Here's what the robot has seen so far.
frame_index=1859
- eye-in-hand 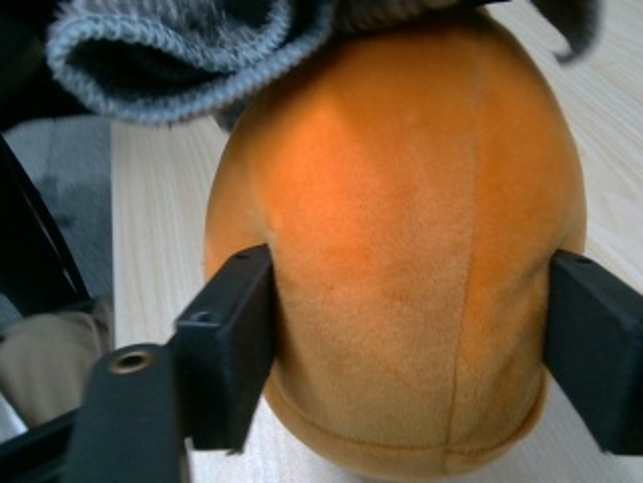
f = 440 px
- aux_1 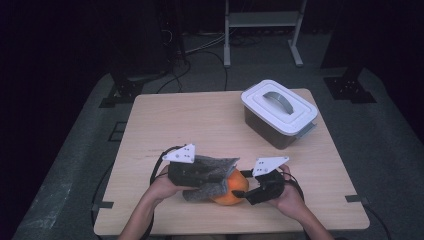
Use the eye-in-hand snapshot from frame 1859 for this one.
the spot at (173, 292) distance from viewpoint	8.6 in
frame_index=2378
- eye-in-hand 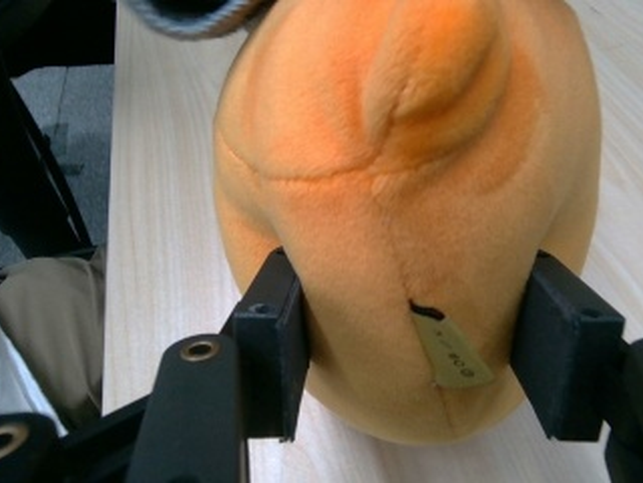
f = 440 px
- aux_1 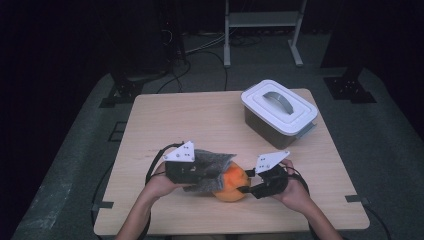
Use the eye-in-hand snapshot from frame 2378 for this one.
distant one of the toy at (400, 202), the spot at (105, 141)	The spot at (105, 141)
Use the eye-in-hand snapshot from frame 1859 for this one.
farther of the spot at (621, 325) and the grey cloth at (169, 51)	The grey cloth at (169, 51)
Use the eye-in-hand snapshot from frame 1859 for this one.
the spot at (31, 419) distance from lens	10.5 in
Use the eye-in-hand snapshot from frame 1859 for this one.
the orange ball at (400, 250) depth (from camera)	2.9 in
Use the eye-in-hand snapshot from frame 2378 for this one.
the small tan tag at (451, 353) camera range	3.1 in
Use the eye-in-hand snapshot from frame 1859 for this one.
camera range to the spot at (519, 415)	3.3 in
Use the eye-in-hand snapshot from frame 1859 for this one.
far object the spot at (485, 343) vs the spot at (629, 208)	The spot at (629, 208)
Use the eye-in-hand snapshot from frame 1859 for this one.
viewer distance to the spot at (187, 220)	9.7 in
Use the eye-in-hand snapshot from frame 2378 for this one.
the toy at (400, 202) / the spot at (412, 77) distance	0.7 in
